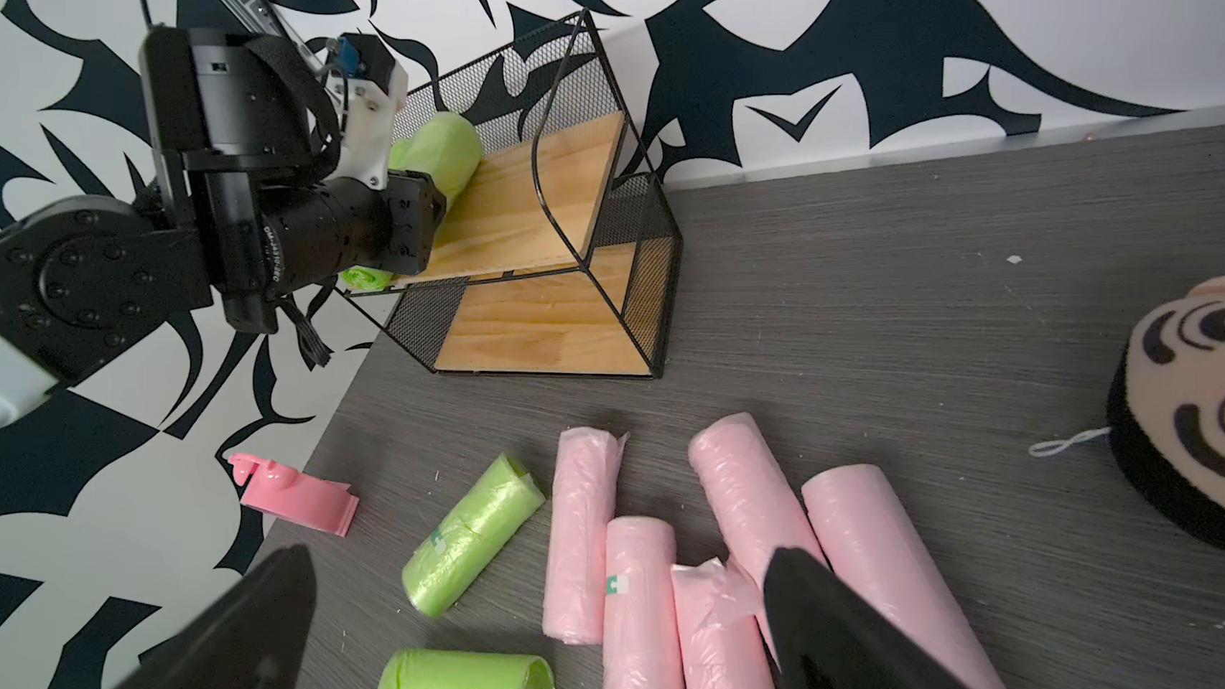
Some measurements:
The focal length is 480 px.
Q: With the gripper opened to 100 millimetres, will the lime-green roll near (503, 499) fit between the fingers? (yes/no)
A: Yes.
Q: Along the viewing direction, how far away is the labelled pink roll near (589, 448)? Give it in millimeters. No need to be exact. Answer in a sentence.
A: The z-distance from the camera to the labelled pink roll near (589, 448) is 390 millimetres.
